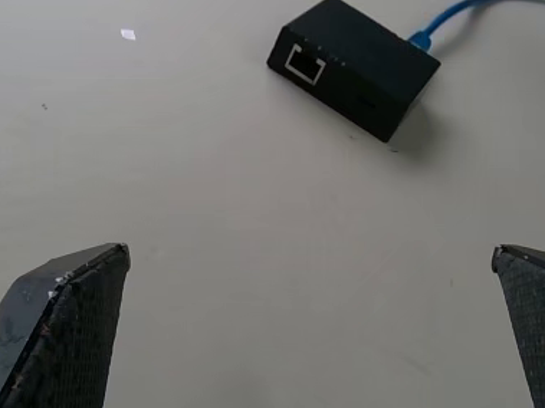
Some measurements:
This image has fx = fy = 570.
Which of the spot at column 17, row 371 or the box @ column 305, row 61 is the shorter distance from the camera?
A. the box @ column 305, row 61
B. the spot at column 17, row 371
B. the spot at column 17, row 371
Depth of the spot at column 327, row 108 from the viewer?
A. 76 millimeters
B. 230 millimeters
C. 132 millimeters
B. 230 millimeters
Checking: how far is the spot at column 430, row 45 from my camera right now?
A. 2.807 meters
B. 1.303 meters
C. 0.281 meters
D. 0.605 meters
C. 0.281 meters
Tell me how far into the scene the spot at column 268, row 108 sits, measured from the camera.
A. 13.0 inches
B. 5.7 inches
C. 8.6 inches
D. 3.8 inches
C. 8.6 inches
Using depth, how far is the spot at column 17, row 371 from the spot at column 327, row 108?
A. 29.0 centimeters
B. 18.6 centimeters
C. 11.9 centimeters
B. 18.6 centimeters
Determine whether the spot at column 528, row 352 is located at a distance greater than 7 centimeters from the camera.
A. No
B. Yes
B. Yes
